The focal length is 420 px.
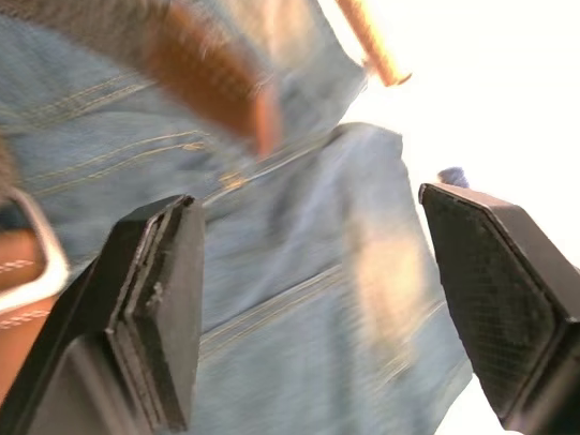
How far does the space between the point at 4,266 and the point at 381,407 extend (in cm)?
25.6

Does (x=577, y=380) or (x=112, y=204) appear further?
(x=112, y=204)

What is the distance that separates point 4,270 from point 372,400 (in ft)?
0.807

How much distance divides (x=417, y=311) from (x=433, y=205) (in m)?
0.330

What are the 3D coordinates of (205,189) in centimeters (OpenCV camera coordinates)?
(-4.8, -1.6, 23.9)

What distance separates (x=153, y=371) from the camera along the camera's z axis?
2.59 inches

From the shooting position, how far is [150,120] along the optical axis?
0.228m

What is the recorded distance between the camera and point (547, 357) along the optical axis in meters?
0.064

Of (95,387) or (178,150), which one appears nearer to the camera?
(95,387)

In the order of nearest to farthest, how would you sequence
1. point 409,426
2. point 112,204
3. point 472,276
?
point 472,276 → point 112,204 → point 409,426

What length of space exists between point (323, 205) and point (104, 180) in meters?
0.171

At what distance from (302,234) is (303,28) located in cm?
24.6

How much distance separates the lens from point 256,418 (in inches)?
8.45

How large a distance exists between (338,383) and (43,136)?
0.220 m

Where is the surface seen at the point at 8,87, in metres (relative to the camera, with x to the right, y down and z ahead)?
(-0.120, -0.056, 0.173)

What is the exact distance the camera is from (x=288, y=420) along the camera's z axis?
0.232m

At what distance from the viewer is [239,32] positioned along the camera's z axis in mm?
338

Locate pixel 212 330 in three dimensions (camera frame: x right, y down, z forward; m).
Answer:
(-0.038, 0.056, 0.209)

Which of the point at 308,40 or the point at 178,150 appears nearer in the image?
the point at 178,150

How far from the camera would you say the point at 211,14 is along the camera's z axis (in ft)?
1.033

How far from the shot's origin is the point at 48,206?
0.167 meters

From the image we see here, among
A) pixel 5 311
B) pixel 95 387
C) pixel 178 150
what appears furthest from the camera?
pixel 178 150

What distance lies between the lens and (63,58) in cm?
19.9
